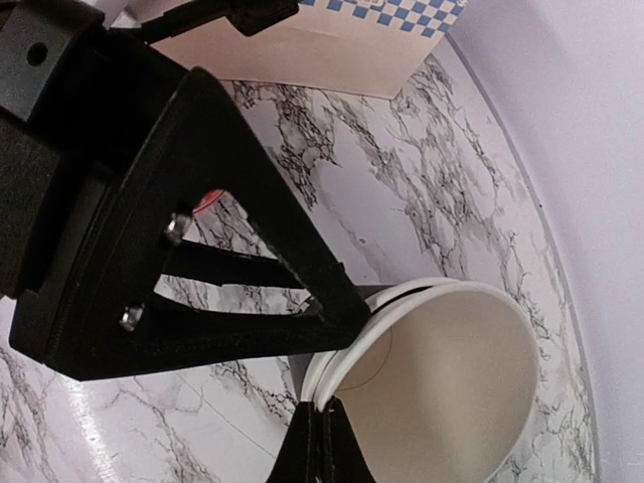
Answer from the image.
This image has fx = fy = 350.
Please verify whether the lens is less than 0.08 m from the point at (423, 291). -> no
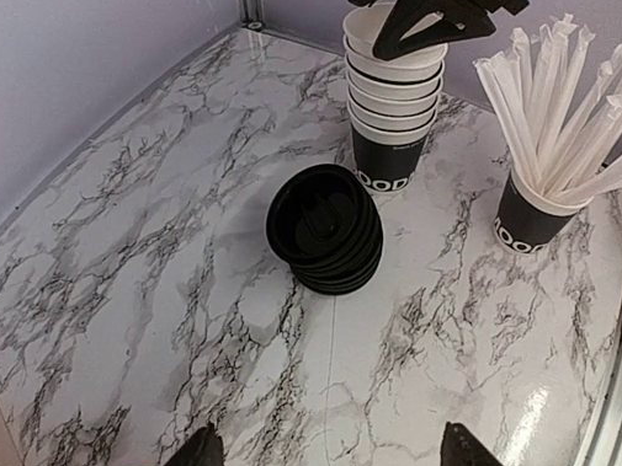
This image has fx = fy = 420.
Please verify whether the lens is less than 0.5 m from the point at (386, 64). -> yes
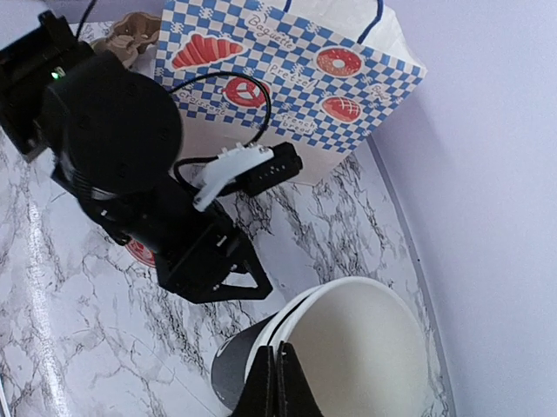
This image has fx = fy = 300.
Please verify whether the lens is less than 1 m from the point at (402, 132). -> yes
